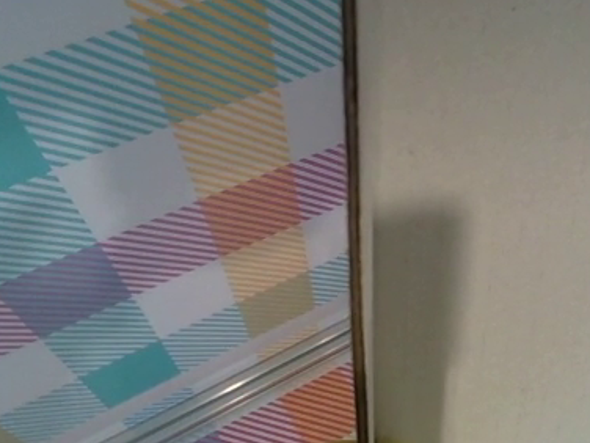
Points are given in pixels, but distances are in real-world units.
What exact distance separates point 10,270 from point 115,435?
13.34 inches

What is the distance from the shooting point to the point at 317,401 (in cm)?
78.6

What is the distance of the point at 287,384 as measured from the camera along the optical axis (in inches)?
31.55

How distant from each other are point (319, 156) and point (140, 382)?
1.112 ft

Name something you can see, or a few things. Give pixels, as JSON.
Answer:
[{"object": "thin card", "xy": [355, 179]}]

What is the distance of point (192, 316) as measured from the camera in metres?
0.657

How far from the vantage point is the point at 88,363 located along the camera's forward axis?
0.635 meters

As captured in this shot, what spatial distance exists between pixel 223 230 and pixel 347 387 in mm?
327

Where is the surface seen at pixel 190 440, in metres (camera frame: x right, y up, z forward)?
(-0.129, -0.273, 0.773)

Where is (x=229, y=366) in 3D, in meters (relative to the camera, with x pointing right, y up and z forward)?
(-0.079, -0.180, 0.768)

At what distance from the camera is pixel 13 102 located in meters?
0.405

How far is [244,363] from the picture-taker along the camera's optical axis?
0.781 m

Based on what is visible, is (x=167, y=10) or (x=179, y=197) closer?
(x=167, y=10)

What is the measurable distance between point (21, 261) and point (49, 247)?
0.077 feet

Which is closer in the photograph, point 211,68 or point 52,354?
point 211,68

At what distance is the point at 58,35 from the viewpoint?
38.6cm

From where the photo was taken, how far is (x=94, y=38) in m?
0.397

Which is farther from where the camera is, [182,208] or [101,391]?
[101,391]
